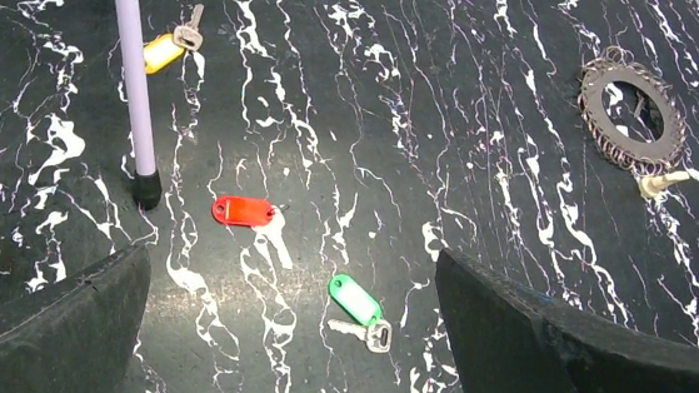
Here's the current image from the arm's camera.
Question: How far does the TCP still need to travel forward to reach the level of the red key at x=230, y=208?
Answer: 16.0cm in the pointing direction.

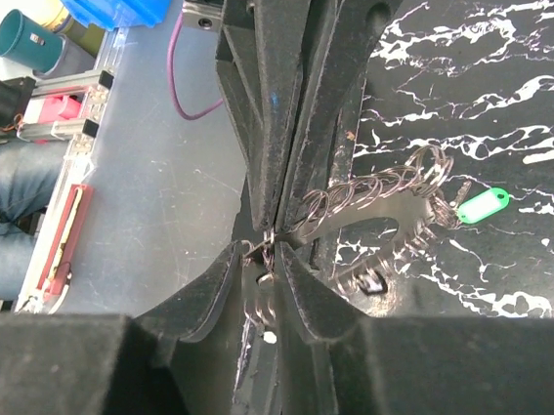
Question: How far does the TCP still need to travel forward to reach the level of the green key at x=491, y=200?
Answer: 16.2cm in the pointing direction.

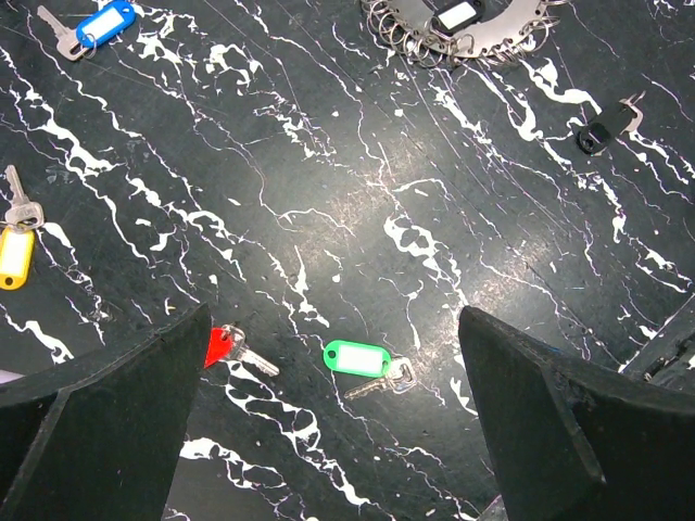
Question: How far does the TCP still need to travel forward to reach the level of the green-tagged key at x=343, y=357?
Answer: 6.3cm in the pointing direction.

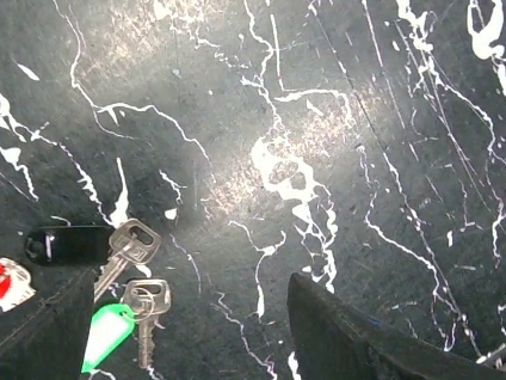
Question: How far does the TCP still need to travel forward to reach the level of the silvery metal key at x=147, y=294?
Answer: 5.2cm in the pointing direction.

